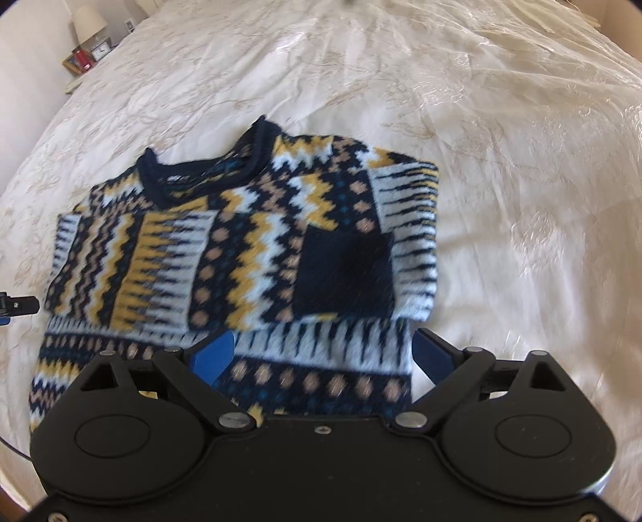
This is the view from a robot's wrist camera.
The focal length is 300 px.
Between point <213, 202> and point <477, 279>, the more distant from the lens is point <213, 202>.
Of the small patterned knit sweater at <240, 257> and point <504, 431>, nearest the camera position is point <504, 431>.
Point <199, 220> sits 236 millimetres from the camera.
